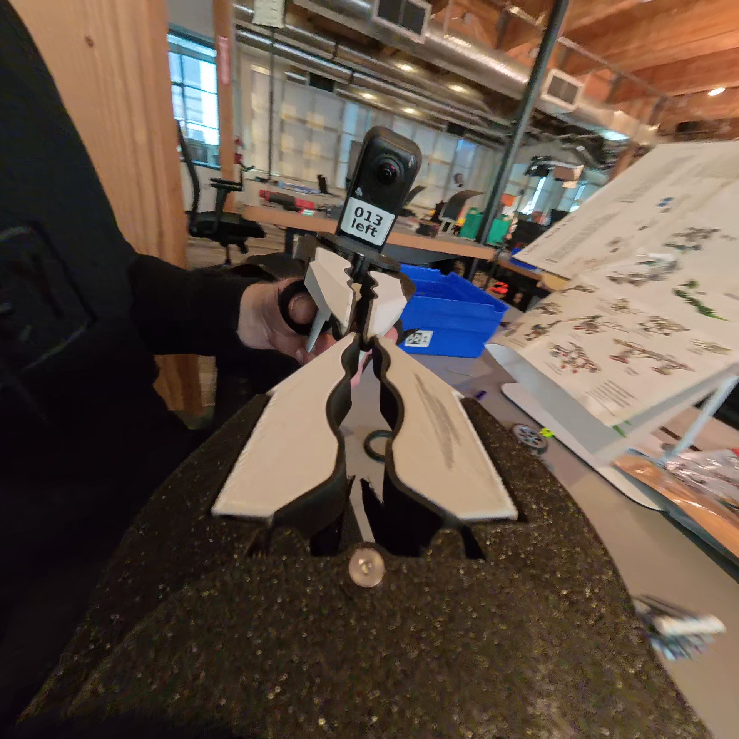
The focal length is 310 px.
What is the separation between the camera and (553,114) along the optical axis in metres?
4.890

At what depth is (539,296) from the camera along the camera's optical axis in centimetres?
230.6

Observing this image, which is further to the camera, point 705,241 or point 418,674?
point 705,241

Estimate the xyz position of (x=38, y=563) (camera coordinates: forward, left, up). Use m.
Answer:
(0.139, 0.148, -0.087)

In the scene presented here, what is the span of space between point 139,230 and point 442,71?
6344 mm

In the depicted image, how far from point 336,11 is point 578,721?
210.96 inches

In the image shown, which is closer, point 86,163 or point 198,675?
point 198,675

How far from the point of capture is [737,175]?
0.375 meters

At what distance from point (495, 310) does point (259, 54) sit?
688.3 cm

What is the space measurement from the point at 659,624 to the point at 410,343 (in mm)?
398

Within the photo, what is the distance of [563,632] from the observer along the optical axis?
4.5 cm

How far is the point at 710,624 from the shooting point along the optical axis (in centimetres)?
15.5

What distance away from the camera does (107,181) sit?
54.2 cm

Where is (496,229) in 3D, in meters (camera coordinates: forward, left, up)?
(2.590, -1.059, 1.169)

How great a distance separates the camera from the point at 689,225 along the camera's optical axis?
1.209 feet

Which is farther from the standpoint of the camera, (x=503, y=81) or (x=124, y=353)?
(x=503, y=81)

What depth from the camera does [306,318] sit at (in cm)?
21.6

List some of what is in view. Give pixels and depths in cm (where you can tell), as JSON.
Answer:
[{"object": "stand", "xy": [701, 420], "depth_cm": 33.1}, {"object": "small wheel", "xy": [530, 438]}, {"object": "black ring", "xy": [376, 443]}]
